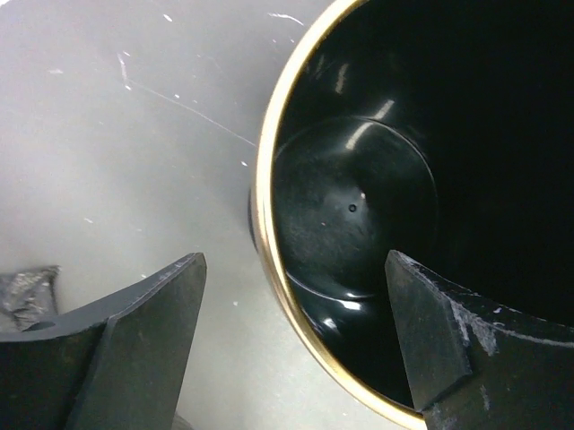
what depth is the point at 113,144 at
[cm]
about 38.7 cm
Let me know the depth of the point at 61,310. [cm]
about 38.1 cm
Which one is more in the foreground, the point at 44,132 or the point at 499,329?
the point at 499,329
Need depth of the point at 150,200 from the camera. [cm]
about 39.1 cm
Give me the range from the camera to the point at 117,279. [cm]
about 38.7 cm
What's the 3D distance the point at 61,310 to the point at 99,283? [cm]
about 4.9 cm
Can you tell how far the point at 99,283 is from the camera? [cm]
about 38.5 cm
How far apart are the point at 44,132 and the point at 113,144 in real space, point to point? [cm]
about 7.4 cm
